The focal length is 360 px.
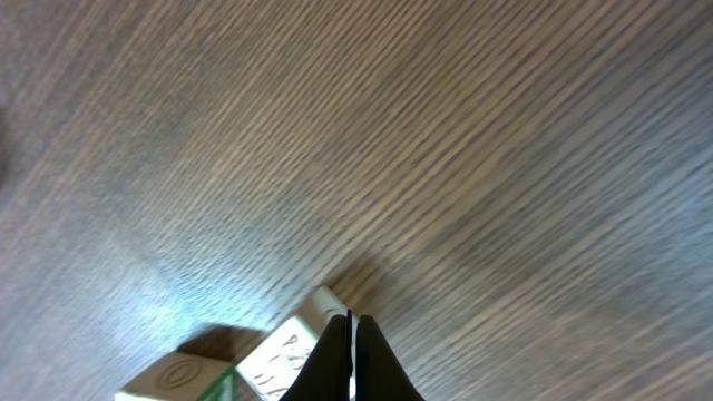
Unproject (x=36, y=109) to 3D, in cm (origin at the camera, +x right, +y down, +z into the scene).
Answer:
(-14.4, -4.1, 16.3)

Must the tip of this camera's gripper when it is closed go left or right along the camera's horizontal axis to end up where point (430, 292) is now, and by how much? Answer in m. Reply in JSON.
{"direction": "right", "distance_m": 0.028}

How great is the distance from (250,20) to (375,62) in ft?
0.170

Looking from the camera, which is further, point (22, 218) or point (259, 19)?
point (22, 218)

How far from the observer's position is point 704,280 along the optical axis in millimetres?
112

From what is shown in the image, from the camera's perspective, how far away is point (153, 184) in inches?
6.02

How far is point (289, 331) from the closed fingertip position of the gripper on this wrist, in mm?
32

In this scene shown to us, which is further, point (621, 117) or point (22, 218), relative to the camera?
point (22, 218)

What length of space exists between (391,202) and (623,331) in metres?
0.088

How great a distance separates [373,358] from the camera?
6.8 centimetres

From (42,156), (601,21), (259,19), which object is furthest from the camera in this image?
(42,156)

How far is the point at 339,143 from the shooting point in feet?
0.437

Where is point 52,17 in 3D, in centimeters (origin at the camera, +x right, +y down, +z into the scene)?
(-13.1, -8.0, 15.6)

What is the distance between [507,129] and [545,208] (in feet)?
0.096

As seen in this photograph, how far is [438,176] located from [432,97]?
0.090 ft

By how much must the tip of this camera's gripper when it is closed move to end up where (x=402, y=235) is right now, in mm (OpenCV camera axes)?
(18, -22, 37)

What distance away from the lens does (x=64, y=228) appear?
0.166 meters

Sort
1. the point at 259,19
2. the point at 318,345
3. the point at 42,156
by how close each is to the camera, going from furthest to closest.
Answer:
the point at 42,156 > the point at 259,19 > the point at 318,345

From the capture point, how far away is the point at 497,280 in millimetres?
126

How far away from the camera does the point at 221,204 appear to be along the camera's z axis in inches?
5.77

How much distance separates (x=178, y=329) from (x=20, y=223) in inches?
3.78

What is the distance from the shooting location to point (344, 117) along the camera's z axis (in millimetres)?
132

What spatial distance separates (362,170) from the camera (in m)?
0.132

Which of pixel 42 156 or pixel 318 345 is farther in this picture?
pixel 42 156

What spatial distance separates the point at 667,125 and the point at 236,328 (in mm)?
169

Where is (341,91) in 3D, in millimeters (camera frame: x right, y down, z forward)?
(-4, -39, 131)

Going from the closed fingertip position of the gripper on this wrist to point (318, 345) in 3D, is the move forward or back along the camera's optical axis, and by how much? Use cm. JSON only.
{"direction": "back", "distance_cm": 2.1}
